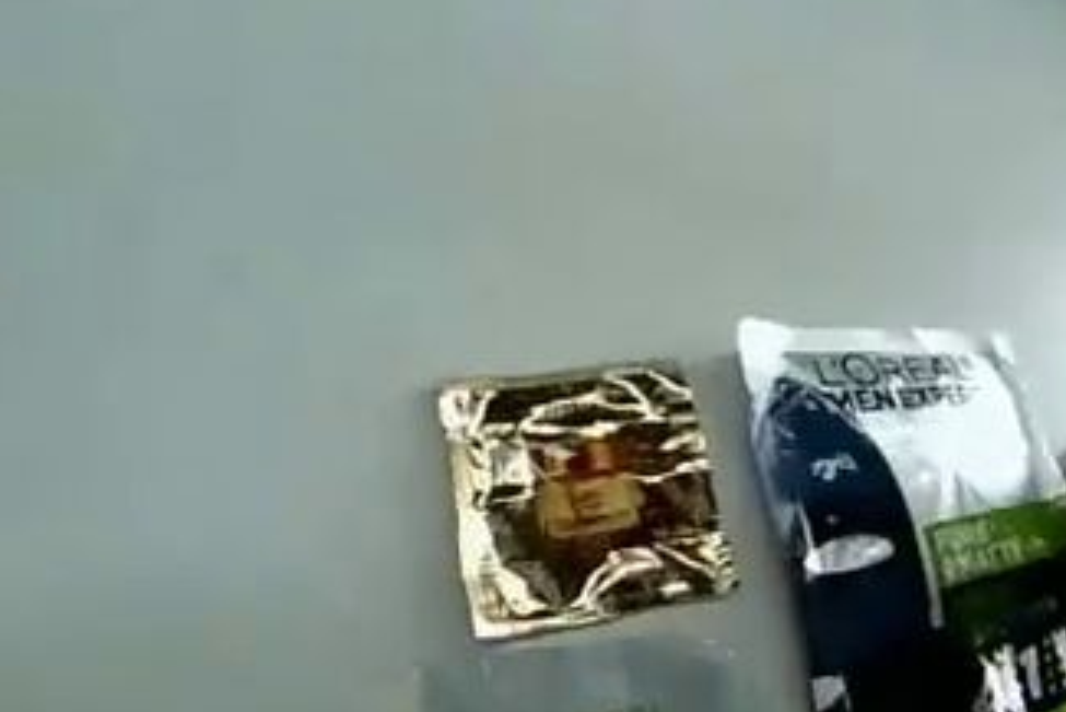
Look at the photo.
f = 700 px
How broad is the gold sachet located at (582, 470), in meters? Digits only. 0.063
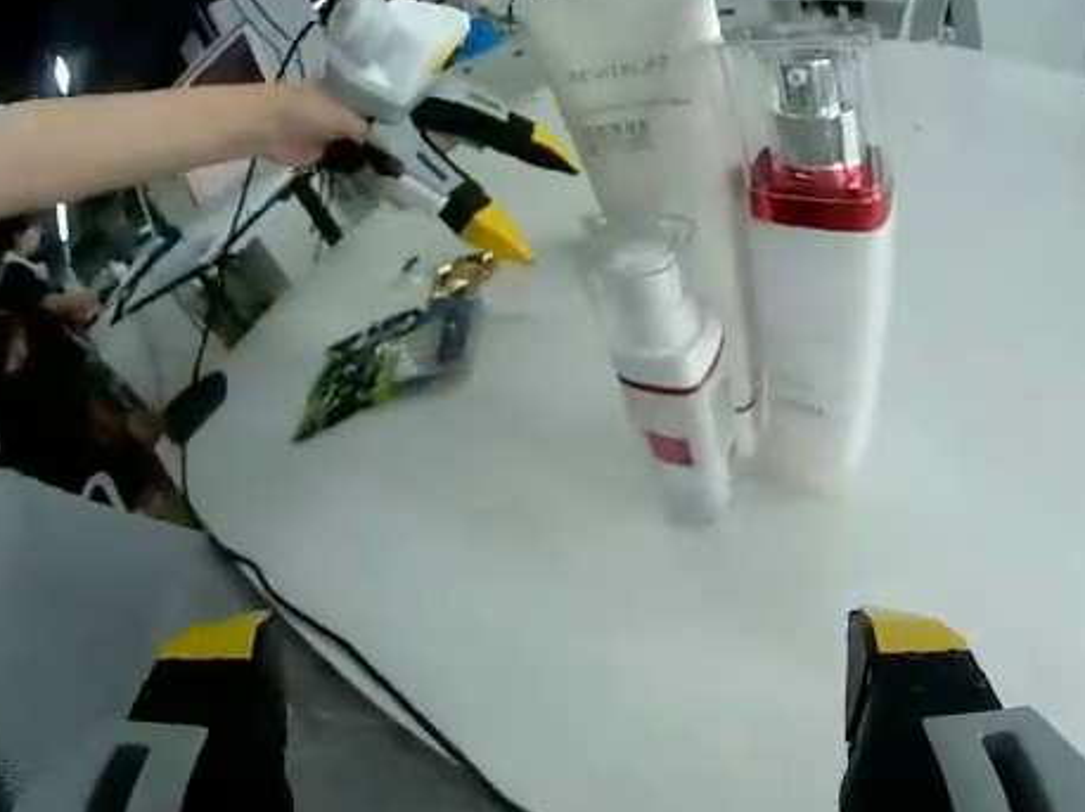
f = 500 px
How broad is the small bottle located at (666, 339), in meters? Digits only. 0.030
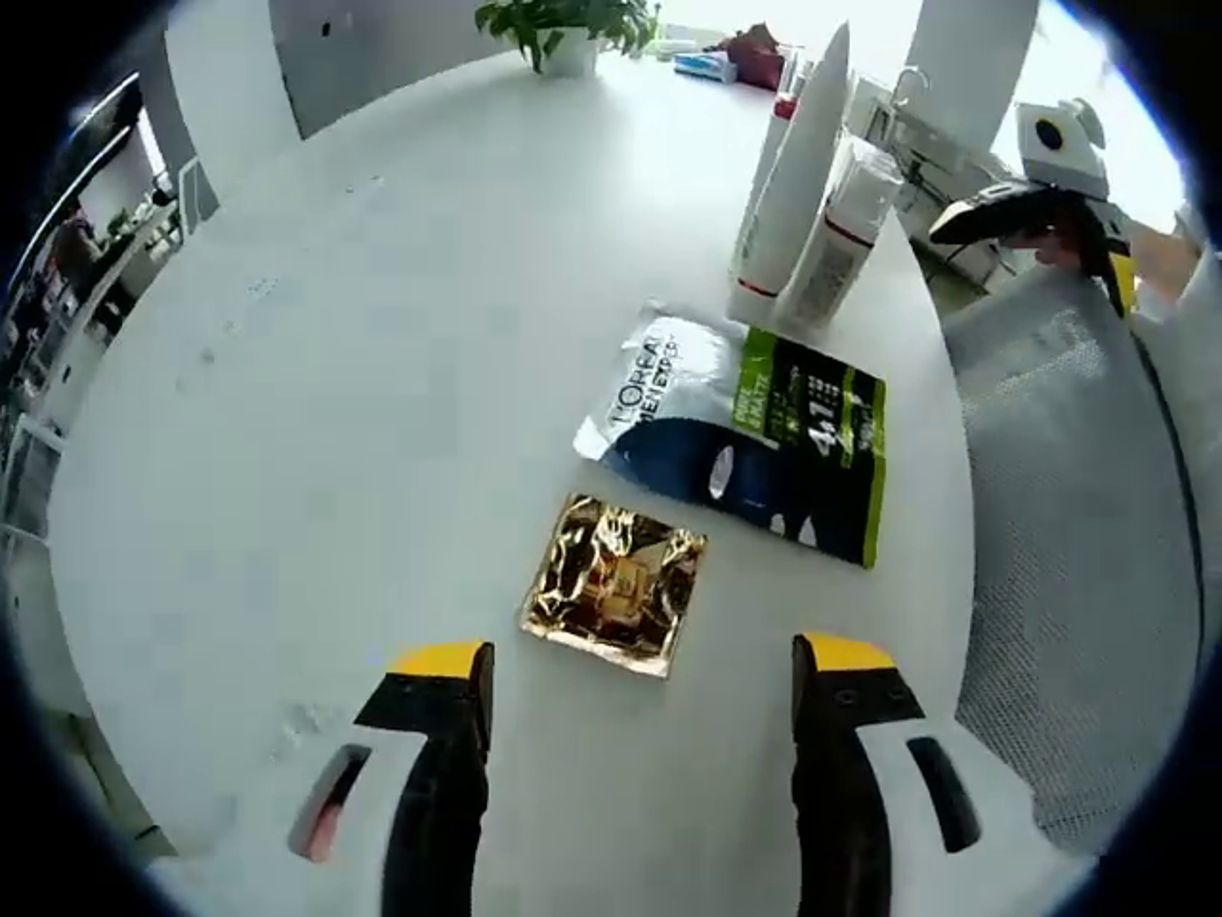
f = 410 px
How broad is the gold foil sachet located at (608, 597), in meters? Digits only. 0.063
